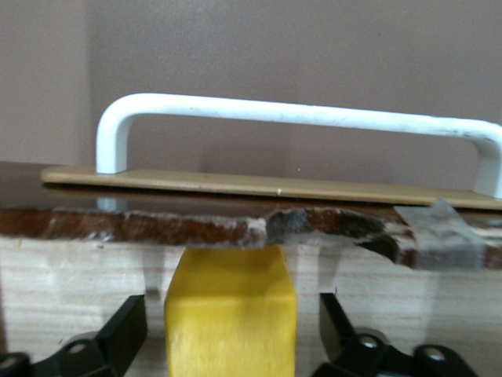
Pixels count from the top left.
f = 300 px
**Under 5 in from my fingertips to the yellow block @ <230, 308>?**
Yes

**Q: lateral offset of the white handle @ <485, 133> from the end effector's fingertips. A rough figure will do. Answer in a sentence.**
Laterally, the white handle @ <485, 133> lies away from the gripper tips by 10 cm to the right.

